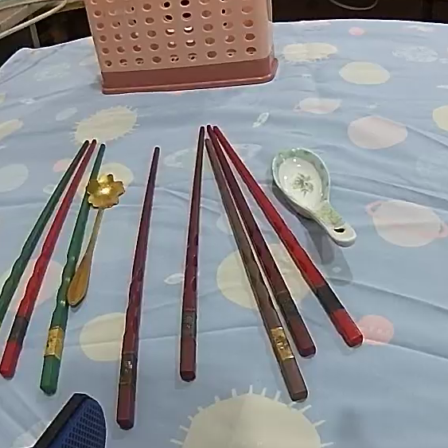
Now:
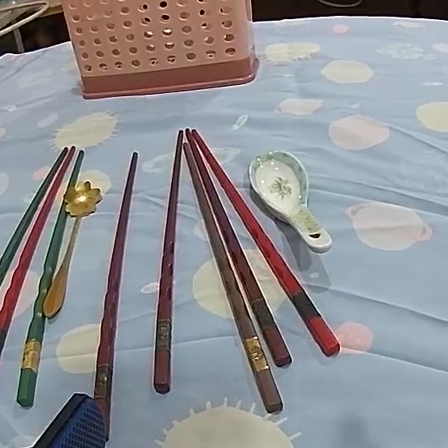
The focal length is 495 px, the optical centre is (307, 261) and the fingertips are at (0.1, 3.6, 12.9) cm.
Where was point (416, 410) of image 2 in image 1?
[435, 400]
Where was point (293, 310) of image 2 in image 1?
[316, 302]
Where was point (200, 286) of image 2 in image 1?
[224, 277]
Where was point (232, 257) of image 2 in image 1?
[256, 250]
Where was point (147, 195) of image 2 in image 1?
[169, 188]
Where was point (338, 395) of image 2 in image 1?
[361, 384]
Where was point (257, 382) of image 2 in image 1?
[282, 371]
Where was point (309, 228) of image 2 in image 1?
[333, 222]
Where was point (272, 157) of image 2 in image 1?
[294, 154]
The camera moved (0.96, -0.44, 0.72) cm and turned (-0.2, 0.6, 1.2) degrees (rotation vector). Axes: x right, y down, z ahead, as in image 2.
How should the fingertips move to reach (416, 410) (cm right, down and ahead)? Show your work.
In image 1: (435, 400)
Lens distortion: too large to triangulate
Depth by eye ≈ 21.0 cm
Right of the camera ≈ 4.9 cm
Down from the camera ≈ 6.6 cm
Offset = (right, down, depth) − fingertips = (4.9, 6.6, 21.0) − (0.1, 3.6, 12.9) = (4.8, 3.0, 8.1) cm
Would closing now pinch that exact spot? no
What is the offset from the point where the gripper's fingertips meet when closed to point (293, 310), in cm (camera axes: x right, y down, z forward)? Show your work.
In image 1: (316, 302)
Lens distortion: small
Without the rotation = (316, 302) rotated by (0.2, -0.6, -1.2) degrees = (312, 300)
Disparity in x = 312 − 293 = 19 px
Pixels from centre = 312 − 307 = 5 px
Depth = (focal length × move right − pixels from centre × move ahead) / disparity = (495 × 0.96 − 5 × 0.72) / 19 = (475.2 − 3.6) / 19 = 471.6 / 19 = 24.8 cm
Right of the camera = (x − centre x) × depth / focal length = (293 − 307) × 24.8 / 495 = -0.7 cm
Down from the camera = (y − centre y) × depth / focal length = (310 − 261) × 24.8 / 495 = 2.5 cm
Offset = (right, down, depth) − fingertips = (-0.7, 2.5, 24.8) − (0.1, 3.6, 12.9) = (-0.8, -1.1, 11.9) cm
Would closing now pinch that exact spot? no
